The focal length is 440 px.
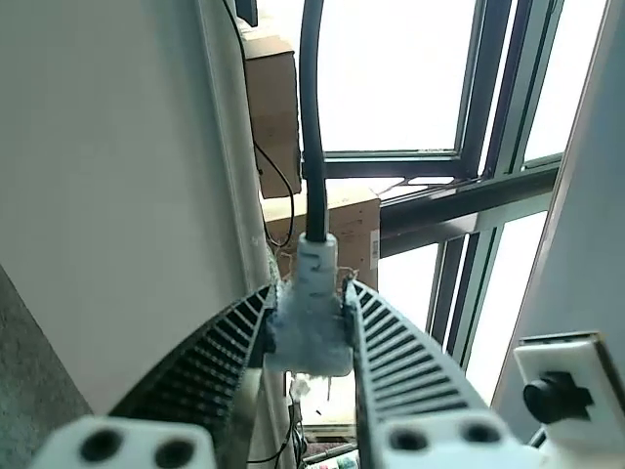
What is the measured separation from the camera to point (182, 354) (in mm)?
96

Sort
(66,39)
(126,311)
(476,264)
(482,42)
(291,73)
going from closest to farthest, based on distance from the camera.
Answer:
(66,39), (291,73), (126,311), (482,42), (476,264)

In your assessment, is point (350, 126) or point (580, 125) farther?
point (350, 126)

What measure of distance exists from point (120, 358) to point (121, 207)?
0.701 ft

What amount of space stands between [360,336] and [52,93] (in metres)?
0.368

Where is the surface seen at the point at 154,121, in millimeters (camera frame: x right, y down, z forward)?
(-141, -100, 394)

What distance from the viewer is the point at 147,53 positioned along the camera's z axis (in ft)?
1.190

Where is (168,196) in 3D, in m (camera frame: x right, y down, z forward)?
(-0.143, -0.037, 0.439)

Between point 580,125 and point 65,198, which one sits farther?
point 580,125

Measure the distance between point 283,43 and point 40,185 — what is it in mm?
256

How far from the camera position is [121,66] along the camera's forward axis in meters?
0.364

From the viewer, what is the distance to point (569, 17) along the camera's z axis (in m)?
0.868

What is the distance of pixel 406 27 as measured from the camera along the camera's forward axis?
2.749 ft

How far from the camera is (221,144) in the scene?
0.411 meters

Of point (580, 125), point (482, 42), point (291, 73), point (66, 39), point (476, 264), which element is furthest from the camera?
point (476, 264)

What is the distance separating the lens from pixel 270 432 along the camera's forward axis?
675 mm

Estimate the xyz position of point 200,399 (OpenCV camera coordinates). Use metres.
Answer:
(-0.022, 0.032, 0.087)

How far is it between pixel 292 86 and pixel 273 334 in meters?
0.341

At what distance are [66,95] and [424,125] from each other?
2.504 ft

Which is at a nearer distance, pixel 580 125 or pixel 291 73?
pixel 291 73

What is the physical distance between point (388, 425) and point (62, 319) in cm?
50.4

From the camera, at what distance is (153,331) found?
1.747ft

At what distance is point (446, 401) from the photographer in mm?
84
